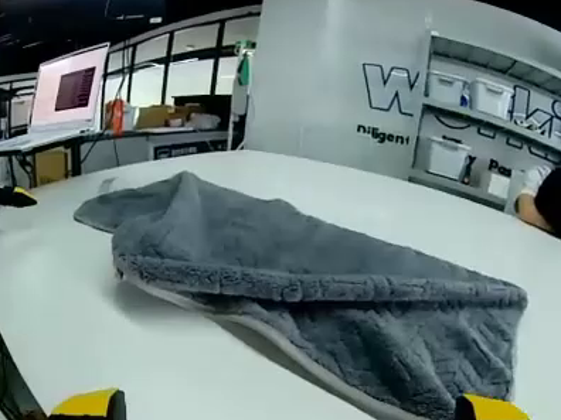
Using depth, how far is the lit monitor near (68, 86) from point (478, 85)? Measure in metres.
about 2.27 meters
What's the 3D distance point (471, 130) to point (361, 78)? Measure in metres.
about 1.07 meters
If I'm looking through this camera, how far away is the lit monitor near (68, 86)? Measure in metres.
about 0.66 meters
